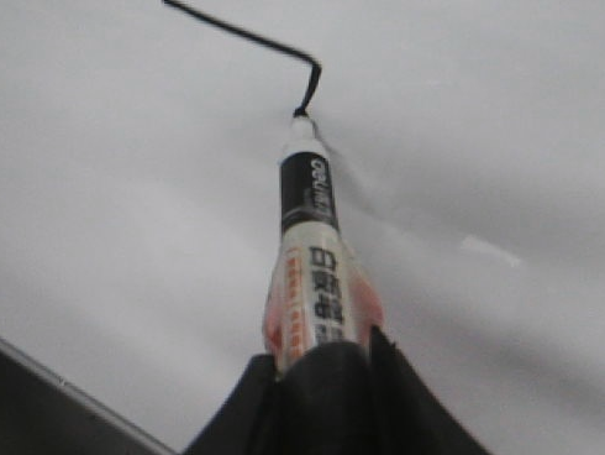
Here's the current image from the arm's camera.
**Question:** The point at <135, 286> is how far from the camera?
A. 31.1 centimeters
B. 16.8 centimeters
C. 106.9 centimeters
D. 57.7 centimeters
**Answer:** A. 31.1 centimeters

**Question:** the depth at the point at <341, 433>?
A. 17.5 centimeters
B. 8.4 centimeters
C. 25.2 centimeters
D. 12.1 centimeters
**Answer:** B. 8.4 centimeters

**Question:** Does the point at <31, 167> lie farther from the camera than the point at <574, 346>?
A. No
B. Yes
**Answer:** B. Yes

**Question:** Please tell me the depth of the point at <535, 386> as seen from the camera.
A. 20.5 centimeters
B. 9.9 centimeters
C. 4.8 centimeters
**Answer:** A. 20.5 centimeters

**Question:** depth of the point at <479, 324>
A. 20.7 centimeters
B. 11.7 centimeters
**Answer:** A. 20.7 centimeters

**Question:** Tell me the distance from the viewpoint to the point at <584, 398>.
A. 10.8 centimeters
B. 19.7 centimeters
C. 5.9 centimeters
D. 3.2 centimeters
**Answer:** B. 19.7 centimeters

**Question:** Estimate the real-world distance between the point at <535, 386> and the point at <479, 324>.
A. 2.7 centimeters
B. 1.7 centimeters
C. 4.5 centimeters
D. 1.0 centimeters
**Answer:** A. 2.7 centimeters

